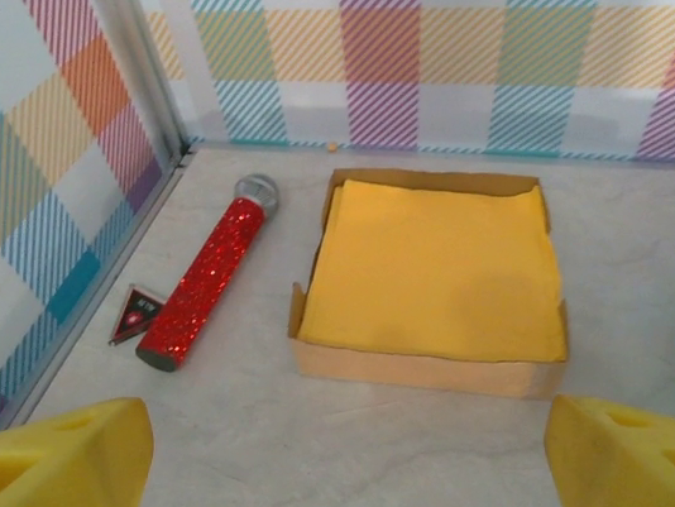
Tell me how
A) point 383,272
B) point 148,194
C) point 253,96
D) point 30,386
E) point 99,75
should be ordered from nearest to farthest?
point 383,272 < point 30,386 < point 99,75 < point 253,96 < point 148,194

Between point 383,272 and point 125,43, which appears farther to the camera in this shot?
point 125,43

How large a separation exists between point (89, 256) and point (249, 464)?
34.0 cm

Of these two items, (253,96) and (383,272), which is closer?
(383,272)

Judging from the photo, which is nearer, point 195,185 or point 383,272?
point 383,272

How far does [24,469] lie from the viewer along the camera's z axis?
70 mm

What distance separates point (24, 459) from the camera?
0.233ft

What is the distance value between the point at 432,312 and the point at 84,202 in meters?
0.409

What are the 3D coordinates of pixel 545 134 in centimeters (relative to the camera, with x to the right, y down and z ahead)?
(25.4, -14.5, 59.5)

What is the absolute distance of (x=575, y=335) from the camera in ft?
1.390

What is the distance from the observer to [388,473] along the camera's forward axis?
1.190 feet

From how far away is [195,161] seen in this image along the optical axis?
646 millimetres

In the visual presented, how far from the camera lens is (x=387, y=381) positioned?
15.92 inches

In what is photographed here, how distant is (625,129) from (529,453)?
408 mm

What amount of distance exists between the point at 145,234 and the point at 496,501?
0.435 meters

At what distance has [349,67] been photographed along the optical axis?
22.92 inches

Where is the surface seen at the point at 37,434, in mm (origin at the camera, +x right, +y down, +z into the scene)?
(-46, 28, 77)

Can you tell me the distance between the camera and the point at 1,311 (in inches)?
18.34

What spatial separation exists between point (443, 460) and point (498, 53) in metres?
0.421

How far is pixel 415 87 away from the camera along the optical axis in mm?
584

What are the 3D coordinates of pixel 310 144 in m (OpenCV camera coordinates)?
(-0.037, -0.148, 0.674)

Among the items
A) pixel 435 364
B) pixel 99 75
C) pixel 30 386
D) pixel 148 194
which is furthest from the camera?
pixel 148 194

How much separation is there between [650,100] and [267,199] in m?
0.438
